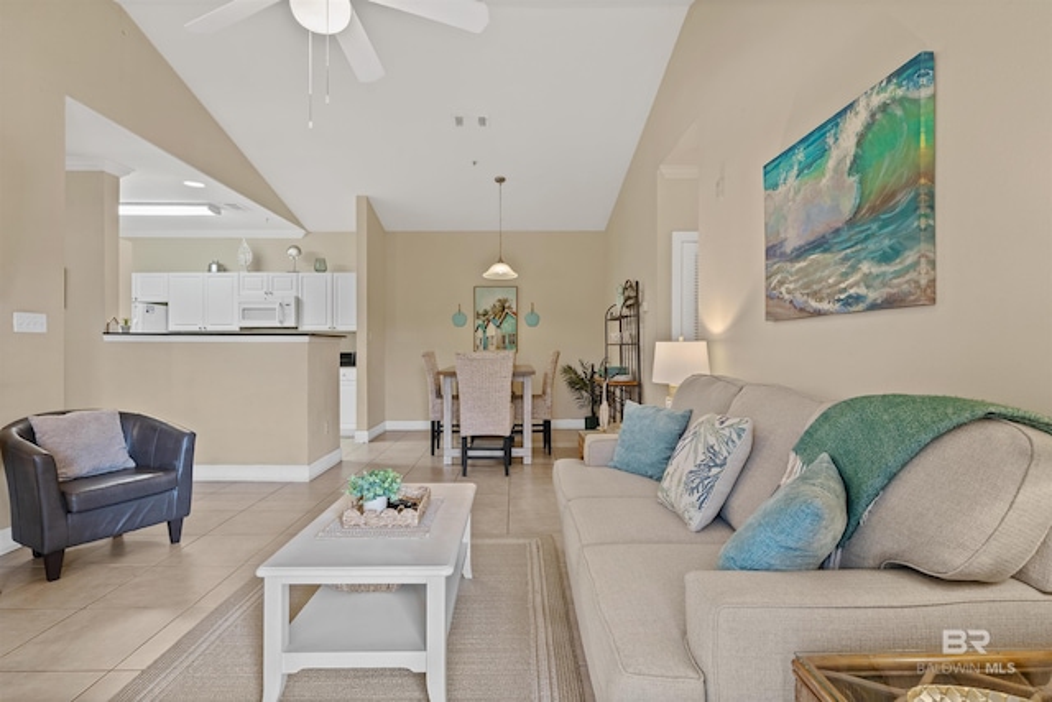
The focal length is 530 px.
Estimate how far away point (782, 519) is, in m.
1.17
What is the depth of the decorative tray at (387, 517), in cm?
197.3
